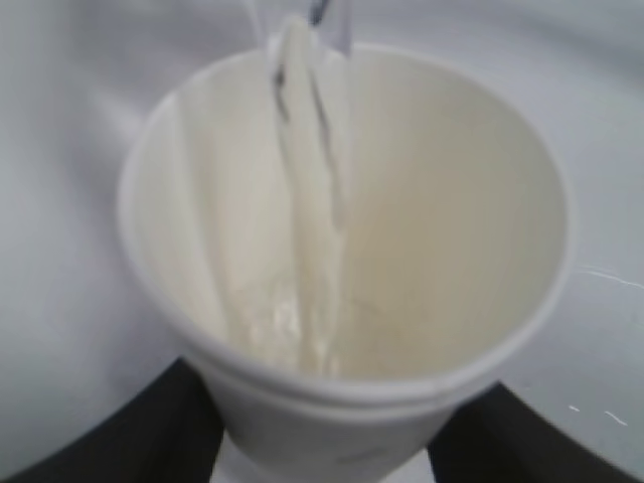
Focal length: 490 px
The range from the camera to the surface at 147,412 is 0.082 metres.
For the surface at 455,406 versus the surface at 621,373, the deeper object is the surface at 621,373.
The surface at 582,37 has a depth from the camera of 0.333 metres.
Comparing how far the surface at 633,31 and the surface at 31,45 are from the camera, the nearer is the surface at 31,45.
